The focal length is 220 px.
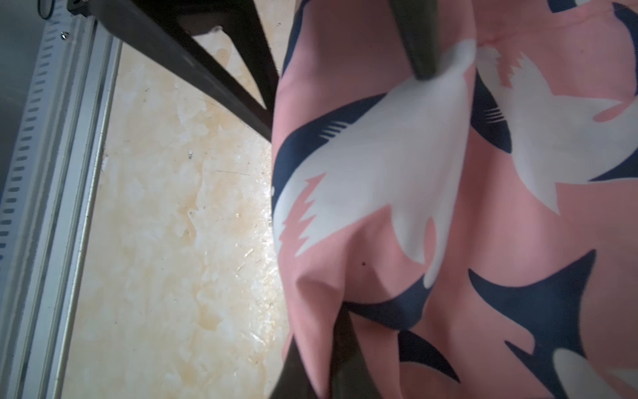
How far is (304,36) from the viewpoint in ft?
0.330

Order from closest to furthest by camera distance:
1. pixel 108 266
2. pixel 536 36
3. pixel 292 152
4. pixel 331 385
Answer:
pixel 331 385
pixel 292 152
pixel 536 36
pixel 108 266

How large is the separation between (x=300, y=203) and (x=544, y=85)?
0.169m

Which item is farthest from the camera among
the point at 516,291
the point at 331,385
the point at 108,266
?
the point at 108,266

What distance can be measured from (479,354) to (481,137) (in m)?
0.118

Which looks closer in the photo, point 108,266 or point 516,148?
point 516,148

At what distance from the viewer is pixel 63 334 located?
19.4 cm

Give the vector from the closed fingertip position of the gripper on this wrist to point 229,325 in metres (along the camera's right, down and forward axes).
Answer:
(-0.066, 0.035, 0.065)

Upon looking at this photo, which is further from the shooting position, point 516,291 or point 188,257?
point 188,257

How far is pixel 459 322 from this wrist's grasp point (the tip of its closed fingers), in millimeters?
88

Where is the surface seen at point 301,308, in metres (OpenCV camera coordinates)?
(-0.006, 0.031, 0.067)

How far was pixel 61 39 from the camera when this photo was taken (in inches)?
10.63

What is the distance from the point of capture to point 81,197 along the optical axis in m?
0.220

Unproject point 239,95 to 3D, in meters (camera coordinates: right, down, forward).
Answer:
(-0.037, -0.043, 0.102)

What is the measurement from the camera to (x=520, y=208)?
0.128 metres

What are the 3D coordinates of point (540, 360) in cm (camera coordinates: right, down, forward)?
(11.6, 8.0, 11.7)

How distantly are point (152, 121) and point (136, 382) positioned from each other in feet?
0.681

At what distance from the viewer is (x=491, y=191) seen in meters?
0.135

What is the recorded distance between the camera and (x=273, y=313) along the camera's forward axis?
0.154m

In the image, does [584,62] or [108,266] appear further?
[108,266]

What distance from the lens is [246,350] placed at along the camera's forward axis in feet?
0.505

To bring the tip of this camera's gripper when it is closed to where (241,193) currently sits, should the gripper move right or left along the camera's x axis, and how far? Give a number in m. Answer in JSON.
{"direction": "left", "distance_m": 0.063}

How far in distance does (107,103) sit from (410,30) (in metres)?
0.305

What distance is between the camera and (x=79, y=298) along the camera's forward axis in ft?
0.651

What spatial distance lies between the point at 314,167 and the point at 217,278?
133mm

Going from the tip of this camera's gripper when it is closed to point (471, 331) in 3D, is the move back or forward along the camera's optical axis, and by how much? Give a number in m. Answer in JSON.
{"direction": "forward", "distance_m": 0.031}

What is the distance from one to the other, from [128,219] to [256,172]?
0.130 metres
